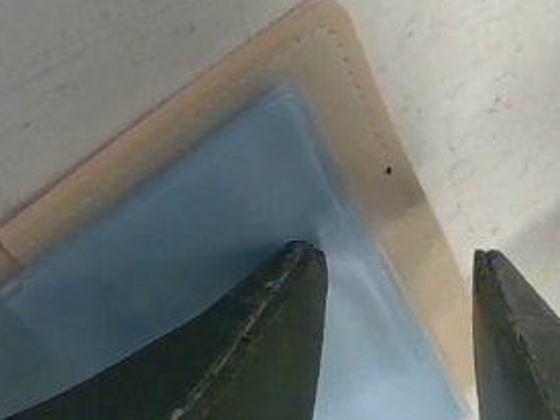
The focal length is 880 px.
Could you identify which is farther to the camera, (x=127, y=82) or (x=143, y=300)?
(x=143, y=300)

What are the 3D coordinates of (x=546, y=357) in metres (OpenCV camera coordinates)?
(0.029, 0.016, 0.092)

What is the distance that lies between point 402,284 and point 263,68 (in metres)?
0.07

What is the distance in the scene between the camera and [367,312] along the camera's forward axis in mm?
177

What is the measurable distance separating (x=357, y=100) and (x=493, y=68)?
3.2 cm

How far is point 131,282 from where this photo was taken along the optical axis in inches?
5.51

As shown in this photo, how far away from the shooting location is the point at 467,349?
209mm

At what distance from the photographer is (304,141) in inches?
5.66

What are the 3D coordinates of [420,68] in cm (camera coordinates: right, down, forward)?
(2.5, -2.5, 15.1)

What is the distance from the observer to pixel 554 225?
0.666 feet

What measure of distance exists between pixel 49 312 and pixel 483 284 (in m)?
0.06

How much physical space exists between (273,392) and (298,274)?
0.082 ft

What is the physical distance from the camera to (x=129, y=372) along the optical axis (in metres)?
0.10

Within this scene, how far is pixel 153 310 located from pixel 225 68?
0.136 ft

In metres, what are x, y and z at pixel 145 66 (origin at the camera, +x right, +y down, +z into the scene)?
(-0.018, -0.019, 0.123)

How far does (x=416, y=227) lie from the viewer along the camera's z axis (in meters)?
0.17

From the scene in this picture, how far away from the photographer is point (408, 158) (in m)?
0.16

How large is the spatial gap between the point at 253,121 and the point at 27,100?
0.03 m

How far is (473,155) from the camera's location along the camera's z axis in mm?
172
